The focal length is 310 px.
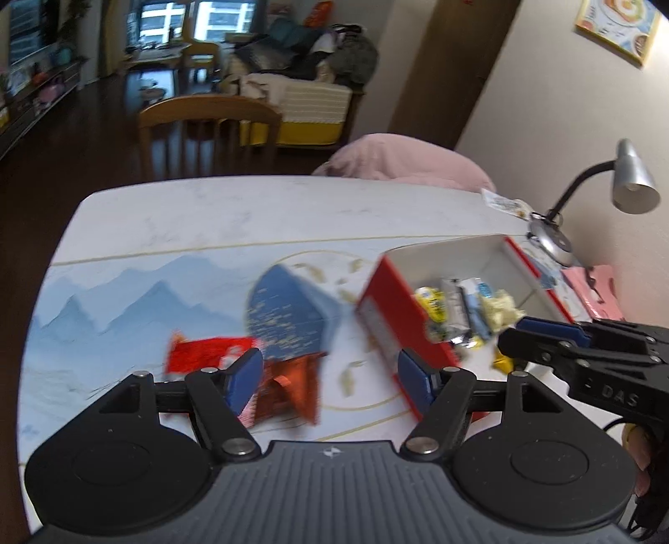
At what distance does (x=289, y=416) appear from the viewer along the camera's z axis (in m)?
0.31

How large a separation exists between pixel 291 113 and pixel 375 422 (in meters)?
1.88

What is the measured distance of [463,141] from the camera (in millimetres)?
1205

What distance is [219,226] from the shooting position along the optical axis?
1.519ft

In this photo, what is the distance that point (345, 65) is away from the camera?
167.1cm

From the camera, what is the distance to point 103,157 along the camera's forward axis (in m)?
1.69

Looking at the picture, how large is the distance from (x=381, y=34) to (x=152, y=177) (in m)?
1.73

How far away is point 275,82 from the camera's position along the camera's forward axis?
1.55 m

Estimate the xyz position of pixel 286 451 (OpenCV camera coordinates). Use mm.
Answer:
(-9, 36, 58)

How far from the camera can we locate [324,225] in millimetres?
526

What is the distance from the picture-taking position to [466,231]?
643mm

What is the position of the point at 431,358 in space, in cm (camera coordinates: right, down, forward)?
(10.2, 8.0, 29.9)

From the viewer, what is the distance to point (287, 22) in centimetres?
281.4

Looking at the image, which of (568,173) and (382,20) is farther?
(382,20)

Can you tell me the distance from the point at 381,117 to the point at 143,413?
241.7 centimetres

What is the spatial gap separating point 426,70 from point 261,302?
90.78 inches

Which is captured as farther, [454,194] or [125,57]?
[125,57]

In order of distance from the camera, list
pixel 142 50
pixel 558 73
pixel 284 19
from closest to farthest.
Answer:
pixel 558 73 < pixel 142 50 < pixel 284 19

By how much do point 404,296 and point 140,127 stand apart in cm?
84.6

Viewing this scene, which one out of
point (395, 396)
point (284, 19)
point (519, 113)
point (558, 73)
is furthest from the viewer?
point (284, 19)

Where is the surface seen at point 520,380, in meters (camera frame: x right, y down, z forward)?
(0.062, 0.033, 0.085)

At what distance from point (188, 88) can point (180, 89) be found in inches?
4.00
